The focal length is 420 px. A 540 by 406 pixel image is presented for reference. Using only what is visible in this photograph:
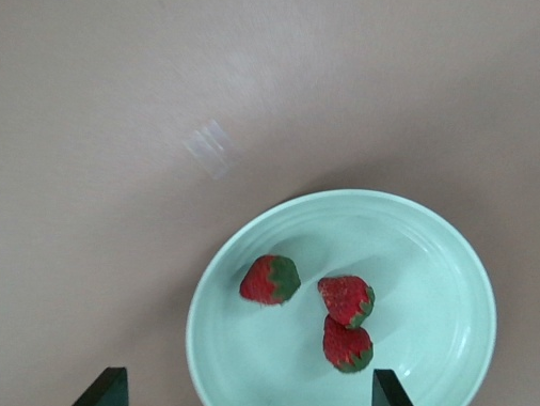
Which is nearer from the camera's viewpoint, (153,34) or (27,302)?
(153,34)

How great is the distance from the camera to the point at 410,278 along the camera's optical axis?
0.892 ft

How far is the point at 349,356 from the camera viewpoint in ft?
0.829

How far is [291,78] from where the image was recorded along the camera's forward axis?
0.252 meters

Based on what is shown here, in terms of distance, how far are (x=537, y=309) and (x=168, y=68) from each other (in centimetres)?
29.6

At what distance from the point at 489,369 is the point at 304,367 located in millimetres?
137

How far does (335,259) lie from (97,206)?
0.156 m

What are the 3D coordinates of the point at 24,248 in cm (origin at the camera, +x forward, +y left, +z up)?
(26.7, 15.9, -2.9)

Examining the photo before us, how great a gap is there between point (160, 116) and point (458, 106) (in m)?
0.184

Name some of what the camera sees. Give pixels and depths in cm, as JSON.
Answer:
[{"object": "plate", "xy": [253, 372], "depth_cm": 27.8}]

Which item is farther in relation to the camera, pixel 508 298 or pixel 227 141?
pixel 508 298

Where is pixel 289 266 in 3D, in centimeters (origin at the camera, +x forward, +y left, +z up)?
(24.5, -1.2, -3.8)

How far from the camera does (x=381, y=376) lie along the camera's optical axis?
138 millimetres

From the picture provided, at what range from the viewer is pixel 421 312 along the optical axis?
0.276m

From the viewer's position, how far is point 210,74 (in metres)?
0.251

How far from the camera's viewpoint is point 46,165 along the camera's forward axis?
0.258 metres

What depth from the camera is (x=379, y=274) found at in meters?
0.272
